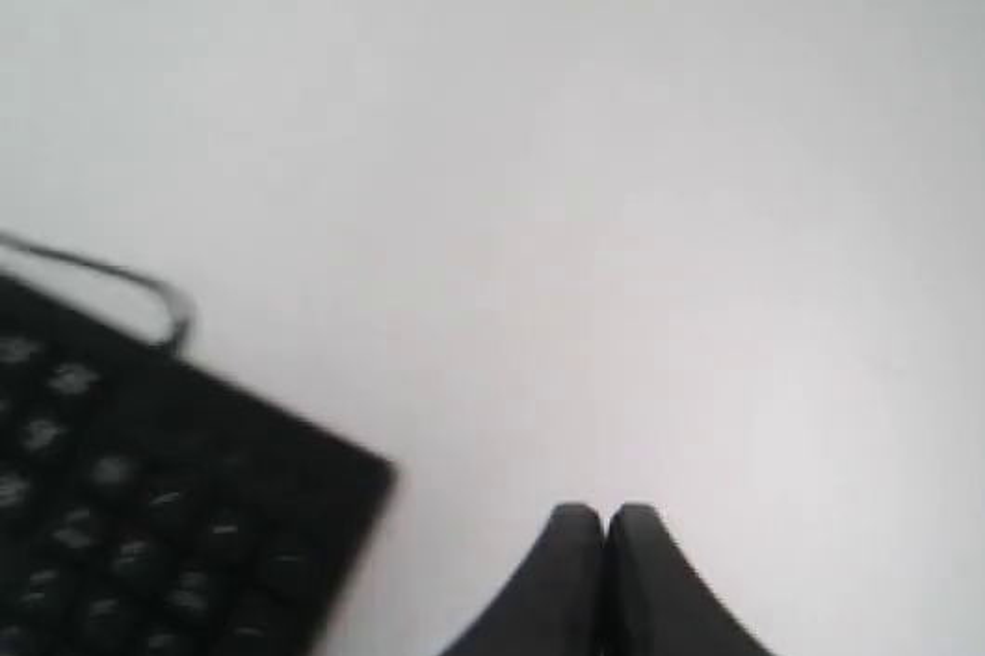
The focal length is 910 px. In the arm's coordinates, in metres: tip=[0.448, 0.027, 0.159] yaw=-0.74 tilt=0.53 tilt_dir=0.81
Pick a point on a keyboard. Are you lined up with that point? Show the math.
Keyboard: at (183, 521)
Spot straight below the gripper: (576, 564)
Gap right in the image ~ -0.113 m
Gap up in the image ~ 0.012 m
Image right, in the arm's axes = (cos(yaw), sin(yaw)) = (cos(-0.74), sin(-0.74)) = (0.738, -0.674)
Image up, in the arm's axes = (-sin(yaw), cos(yaw)) = (0.674, 0.738)
Move = gap right * image right + gap up * image up = -0.113 * (0.738, -0.674) + 0.012 * (0.674, 0.738) = (-0.075, 0.085) m
Target = tip + move = (0.448, 0.027) + (-0.075, 0.085) = (0.373, 0.112) m
Length of the move = sqrt((-0.075)**2 + 0.085**2) = 0.113 m
Lined up (within 0.02 m)? 0.113 >= 0.02, so no
